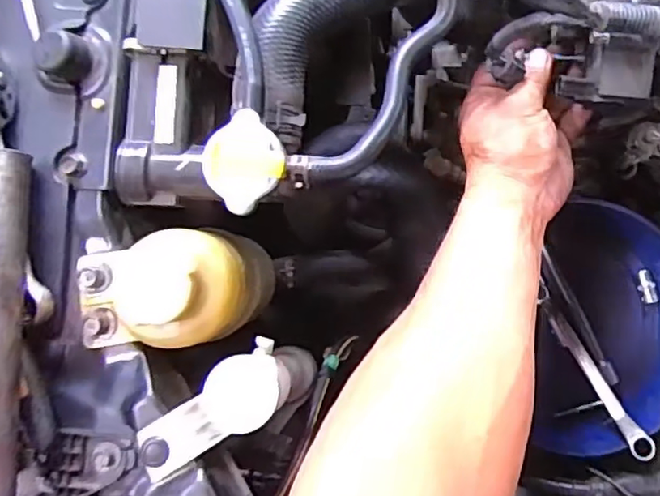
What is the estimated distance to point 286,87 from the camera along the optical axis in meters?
0.376

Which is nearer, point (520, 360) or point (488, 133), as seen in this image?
point (520, 360)

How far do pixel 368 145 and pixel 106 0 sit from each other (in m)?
0.205

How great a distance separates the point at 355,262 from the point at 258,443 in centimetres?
16.5

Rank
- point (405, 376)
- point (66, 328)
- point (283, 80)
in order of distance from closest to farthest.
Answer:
1. point (405, 376)
2. point (283, 80)
3. point (66, 328)

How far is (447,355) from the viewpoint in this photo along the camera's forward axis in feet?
1.074

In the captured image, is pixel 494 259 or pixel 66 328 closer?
pixel 494 259

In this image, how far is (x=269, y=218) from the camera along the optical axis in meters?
0.501

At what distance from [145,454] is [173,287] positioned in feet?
0.332

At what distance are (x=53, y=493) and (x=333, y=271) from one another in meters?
0.227

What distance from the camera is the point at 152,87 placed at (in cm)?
38.7

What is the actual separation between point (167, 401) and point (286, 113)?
0.191m

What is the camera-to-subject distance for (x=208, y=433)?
38.7cm

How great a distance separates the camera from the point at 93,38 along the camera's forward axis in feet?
1.333

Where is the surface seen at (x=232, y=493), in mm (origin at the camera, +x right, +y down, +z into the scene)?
(-53, 144, 388)

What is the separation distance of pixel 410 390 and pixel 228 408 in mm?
118

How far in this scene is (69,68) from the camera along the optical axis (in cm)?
40.4

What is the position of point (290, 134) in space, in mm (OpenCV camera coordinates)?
(-22, -74, 379)

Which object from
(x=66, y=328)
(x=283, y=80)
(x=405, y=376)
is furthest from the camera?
(x=66, y=328)

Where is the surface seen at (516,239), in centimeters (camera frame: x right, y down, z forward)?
(12.0, -0.6, 36.0)

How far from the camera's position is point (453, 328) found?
1.097ft

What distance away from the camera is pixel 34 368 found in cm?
39.7

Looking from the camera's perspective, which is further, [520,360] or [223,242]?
[223,242]
